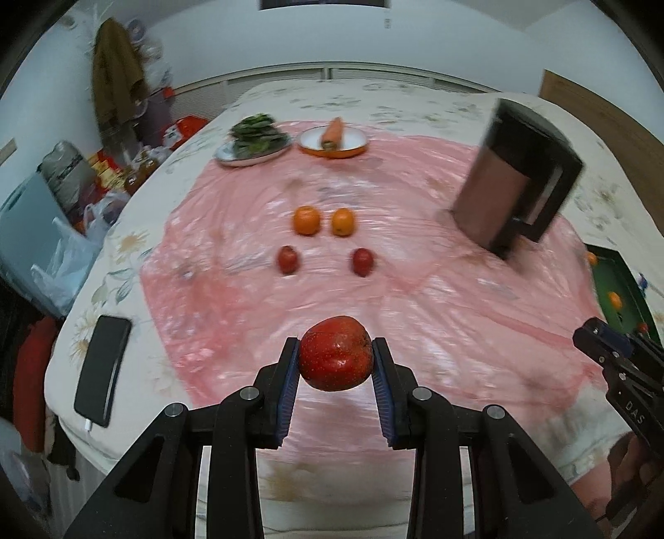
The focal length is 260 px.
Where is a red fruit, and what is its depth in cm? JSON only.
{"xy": [335, 350], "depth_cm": 9.8}
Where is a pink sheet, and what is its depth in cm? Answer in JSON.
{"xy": [482, 330], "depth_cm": 25.5}
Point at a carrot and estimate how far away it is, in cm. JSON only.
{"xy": [330, 141], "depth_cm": 49.0}
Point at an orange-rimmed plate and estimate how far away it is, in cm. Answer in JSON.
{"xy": [353, 143], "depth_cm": 54.8}
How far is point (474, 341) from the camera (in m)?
0.247
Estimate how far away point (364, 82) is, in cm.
109.7
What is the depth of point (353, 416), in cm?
20.7
